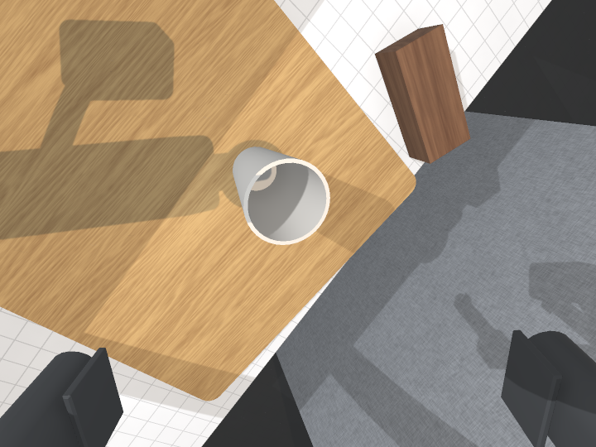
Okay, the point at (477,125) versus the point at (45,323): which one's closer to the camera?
the point at (45,323)
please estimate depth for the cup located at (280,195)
approx. 34.4 centimetres
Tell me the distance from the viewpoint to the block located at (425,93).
approx. 35.4 centimetres
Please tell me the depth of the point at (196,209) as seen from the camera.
approx. 36.0 centimetres
